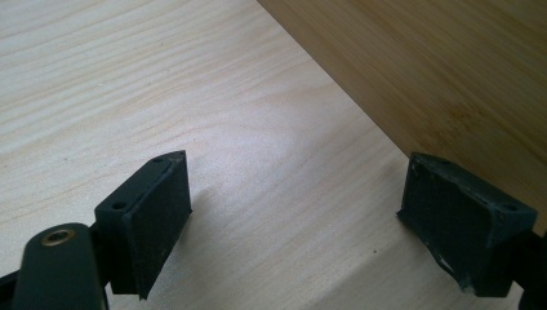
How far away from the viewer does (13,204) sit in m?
0.102

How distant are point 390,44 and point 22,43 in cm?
17.8

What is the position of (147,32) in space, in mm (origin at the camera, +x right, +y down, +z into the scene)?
(-66, -64, 148)

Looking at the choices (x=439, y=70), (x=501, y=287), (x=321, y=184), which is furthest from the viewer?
(x=321, y=184)

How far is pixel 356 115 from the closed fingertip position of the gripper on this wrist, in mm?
36

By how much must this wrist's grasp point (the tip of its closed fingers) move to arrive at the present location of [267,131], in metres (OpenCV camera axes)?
(-0.013, -0.016, 0.005)

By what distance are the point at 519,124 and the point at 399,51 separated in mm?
39

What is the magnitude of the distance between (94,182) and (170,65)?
0.212ft

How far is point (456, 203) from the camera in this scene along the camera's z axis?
6.8cm

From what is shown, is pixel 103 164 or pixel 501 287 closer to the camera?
pixel 501 287

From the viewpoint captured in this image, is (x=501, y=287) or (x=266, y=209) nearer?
(x=501, y=287)

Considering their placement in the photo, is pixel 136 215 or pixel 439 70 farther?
pixel 439 70

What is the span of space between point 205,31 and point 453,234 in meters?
0.141

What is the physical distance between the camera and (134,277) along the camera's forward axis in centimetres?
6.3

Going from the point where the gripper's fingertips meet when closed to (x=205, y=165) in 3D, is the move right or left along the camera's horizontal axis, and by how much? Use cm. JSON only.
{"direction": "left", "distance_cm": 3.7}

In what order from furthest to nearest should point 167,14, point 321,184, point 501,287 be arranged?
point 167,14 > point 321,184 > point 501,287

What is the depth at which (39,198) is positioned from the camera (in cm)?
10.3

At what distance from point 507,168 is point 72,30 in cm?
20.0

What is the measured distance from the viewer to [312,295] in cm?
8.8

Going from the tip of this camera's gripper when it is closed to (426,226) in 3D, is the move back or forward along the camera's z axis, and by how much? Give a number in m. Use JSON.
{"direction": "back", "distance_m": 0.034}

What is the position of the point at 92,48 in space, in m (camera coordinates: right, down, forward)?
(-0.092, -0.054, 0.142)

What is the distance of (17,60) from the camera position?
13.8cm

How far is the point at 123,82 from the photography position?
131mm

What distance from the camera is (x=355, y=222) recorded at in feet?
0.324

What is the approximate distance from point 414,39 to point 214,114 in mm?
80

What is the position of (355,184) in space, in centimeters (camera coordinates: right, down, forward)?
(3.2, 1.1, 10.6)

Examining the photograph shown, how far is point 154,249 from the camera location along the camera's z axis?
0.227 feet
